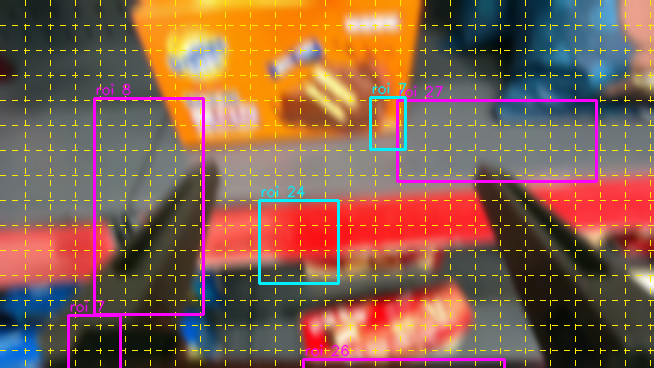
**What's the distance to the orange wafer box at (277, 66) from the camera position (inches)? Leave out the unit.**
8.7

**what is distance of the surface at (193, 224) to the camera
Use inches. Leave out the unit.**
3.8

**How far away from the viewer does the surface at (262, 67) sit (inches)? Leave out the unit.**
8.7

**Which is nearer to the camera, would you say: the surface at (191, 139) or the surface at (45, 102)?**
surface at (191, 139)

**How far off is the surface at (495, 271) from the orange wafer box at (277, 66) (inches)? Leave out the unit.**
22.9

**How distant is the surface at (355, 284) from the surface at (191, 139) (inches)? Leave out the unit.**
17.6

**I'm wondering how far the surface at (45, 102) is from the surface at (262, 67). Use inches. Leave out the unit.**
9.9

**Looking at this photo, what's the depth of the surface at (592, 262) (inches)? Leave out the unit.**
3.1

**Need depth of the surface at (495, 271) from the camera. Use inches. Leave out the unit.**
24.5

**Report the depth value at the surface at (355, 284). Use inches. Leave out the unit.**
24.0

